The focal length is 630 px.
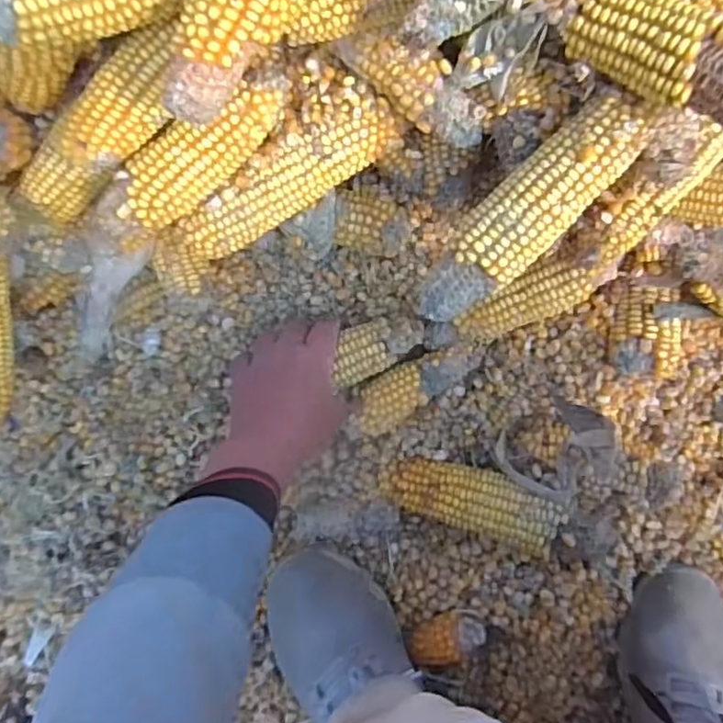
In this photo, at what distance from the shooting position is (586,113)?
0.352 m

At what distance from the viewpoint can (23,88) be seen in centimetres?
42.4

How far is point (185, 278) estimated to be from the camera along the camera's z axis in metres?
0.533

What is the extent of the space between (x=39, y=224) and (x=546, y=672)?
1.732ft

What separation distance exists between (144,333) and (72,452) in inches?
4.59

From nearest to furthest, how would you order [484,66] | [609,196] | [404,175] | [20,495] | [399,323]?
1. [484,66]
2. [609,196]
3. [404,175]
4. [399,323]
5. [20,495]

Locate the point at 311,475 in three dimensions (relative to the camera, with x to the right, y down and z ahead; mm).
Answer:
(-39, 94, 580)

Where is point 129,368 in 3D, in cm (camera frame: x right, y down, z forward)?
(-21.1, 0.0, 62.6)

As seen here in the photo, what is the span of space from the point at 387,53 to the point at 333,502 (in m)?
0.374

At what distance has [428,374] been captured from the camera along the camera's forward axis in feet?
1.777

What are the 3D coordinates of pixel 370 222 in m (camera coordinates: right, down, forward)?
(0.009, -0.113, 0.495)

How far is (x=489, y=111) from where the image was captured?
15.42 inches

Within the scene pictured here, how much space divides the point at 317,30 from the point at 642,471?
390mm

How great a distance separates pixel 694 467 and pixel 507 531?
176mm

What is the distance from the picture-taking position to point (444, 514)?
0.534 meters

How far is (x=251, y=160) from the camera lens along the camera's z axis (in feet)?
1.400

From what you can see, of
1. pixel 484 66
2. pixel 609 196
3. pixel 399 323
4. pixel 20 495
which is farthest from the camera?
pixel 20 495

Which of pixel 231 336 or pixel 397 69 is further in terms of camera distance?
pixel 231 336

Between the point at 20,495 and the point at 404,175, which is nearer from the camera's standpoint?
the point at 404,175

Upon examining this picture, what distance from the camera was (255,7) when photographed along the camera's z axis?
0.305 meters

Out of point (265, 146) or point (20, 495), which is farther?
point (20, 495)

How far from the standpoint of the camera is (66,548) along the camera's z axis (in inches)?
22.29

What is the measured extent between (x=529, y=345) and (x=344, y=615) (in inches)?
10.34
